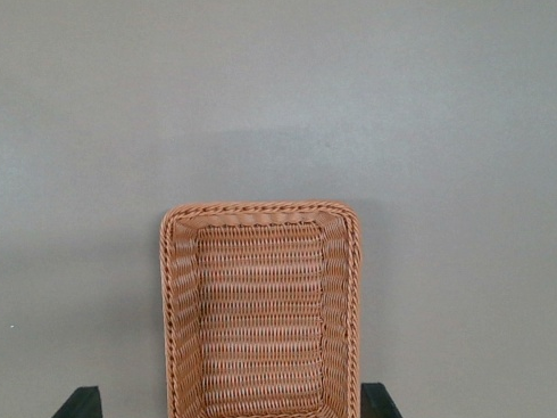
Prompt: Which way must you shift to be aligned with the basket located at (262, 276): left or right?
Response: Right for the basket located at (262, 276).

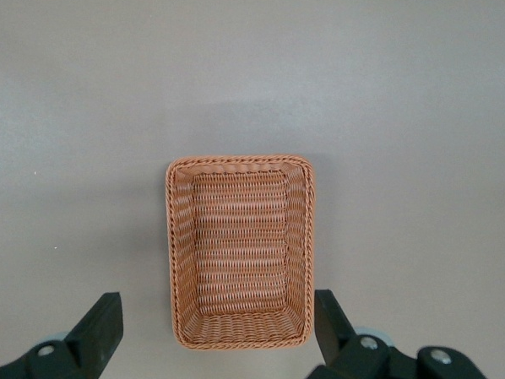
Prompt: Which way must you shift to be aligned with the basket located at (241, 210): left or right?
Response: Right for the basket located at (241, 210).

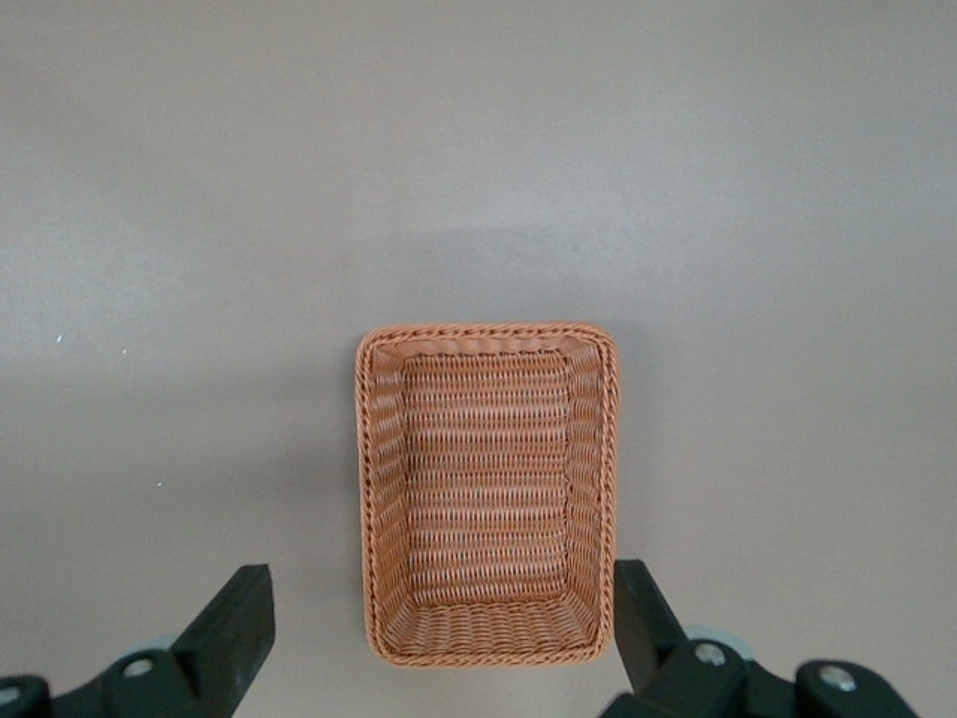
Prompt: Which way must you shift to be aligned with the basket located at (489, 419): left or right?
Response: Right for the basket located at (489, 419).

